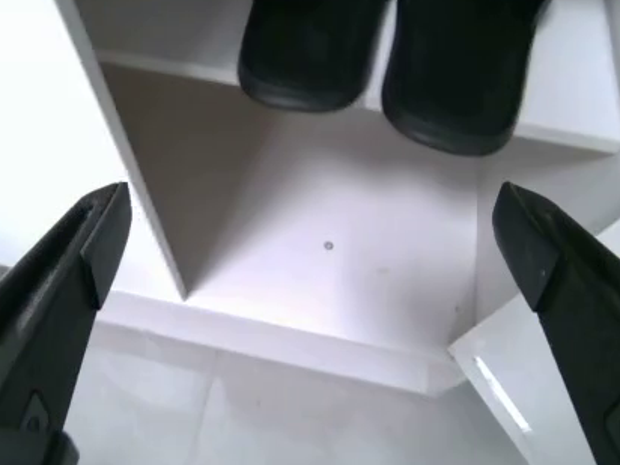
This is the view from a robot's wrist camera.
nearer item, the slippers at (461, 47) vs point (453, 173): the slippers at (461, 47)
